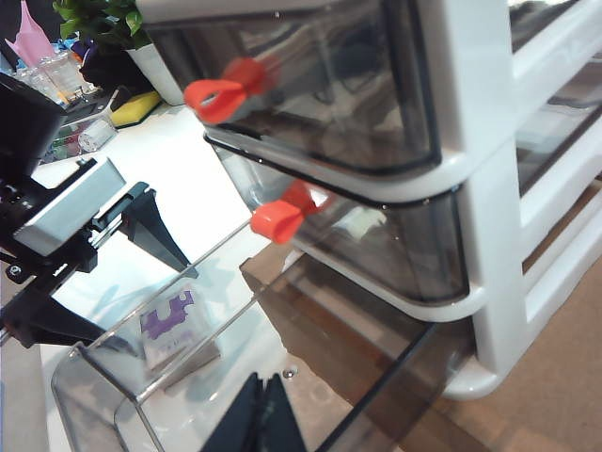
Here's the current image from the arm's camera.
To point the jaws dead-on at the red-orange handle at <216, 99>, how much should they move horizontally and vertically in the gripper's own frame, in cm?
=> It's 1.9cm to the left and 4.7cm up.
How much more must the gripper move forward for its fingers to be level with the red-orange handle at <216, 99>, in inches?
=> 2.6in from the fingertips.
